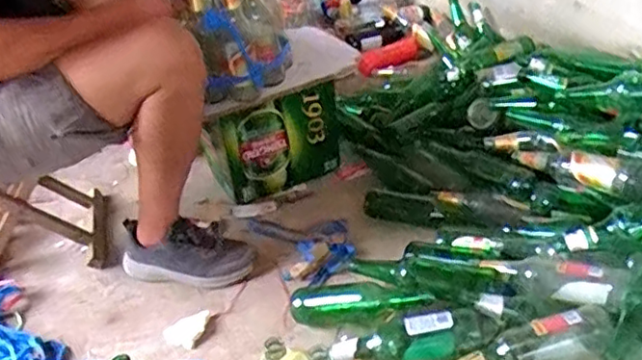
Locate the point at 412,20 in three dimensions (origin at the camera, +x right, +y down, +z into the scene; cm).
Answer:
(28.4, -49.7, 194.0)

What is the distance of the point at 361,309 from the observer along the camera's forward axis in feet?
3.54

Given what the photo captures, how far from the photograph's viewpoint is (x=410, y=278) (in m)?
1.06

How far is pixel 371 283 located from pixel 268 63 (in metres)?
0.50

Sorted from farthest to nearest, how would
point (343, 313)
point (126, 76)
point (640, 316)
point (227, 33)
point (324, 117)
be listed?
point (324, 117)
point (227, 33)
point (343, 313)
point (126, 76)
point (640, 316)

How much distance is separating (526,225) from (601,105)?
0.842 ft

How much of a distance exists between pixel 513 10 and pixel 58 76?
1.12 meters

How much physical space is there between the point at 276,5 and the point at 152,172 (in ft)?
1.39

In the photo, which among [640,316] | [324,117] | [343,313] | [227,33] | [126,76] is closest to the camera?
[640,316]

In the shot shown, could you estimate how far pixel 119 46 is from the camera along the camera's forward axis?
3.212 feet

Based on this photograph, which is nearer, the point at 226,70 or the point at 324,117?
the point at 226,70

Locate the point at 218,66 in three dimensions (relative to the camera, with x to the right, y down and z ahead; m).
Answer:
(-0.204, -0.225, 1.235)

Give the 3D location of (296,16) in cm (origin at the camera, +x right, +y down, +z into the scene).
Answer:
(-7.1, -47.1, 179.4)

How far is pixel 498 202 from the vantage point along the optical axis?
1.29m

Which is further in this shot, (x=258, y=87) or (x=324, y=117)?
(x=324, y=117)

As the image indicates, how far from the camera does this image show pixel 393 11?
6.437 ft

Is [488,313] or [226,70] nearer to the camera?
[488,313]

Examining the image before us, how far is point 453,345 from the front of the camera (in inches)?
37.15

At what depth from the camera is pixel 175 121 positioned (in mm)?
1055

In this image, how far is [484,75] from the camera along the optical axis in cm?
137.1

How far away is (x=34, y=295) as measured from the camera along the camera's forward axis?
127.0cm

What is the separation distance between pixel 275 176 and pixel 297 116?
0.509 ft

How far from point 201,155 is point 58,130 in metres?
0.45
